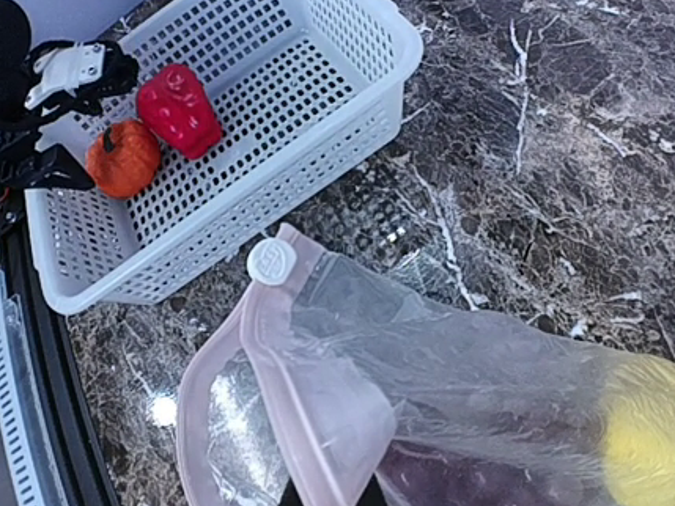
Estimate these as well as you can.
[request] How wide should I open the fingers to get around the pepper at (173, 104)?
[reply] Approximately 6.0 centimetres.
